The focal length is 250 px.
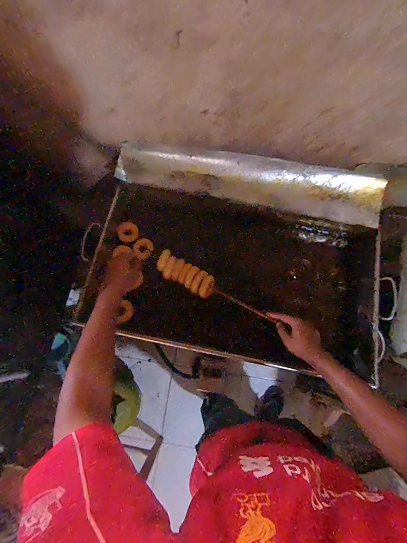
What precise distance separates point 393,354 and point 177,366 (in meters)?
0.699

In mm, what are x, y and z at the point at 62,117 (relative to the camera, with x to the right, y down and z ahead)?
(-378, -413, 677)

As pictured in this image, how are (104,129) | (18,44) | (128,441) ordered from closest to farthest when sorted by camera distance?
1. (18,44)
2. (104,129)
3. (128,441)

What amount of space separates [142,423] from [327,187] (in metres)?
1.344

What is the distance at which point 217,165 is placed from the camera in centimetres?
79.6

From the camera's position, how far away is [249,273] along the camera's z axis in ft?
2.715

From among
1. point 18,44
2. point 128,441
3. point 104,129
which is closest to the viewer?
point 18,44

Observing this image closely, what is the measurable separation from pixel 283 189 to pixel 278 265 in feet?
0.802

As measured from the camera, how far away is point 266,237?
81.5 centimetres

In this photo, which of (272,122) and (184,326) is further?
(184,326)

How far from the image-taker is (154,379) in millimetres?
1475

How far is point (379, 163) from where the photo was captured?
70.3 cm

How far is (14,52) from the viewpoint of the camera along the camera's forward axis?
57.2 centimetres

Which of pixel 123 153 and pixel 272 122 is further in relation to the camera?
pixel 123 153

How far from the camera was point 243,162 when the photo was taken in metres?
0.777

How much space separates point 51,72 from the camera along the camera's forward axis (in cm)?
61.3

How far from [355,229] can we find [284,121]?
39.9 centimetres

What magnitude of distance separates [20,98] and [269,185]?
2.296ft

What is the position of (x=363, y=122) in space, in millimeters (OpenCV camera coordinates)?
(408, -381, 647)

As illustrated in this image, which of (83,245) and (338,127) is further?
(83,245)

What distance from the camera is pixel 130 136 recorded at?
2.474 ft

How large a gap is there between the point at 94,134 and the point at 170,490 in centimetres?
154.8

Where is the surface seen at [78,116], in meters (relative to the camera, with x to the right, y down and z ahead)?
(-0.341, -0.422, 0.689)
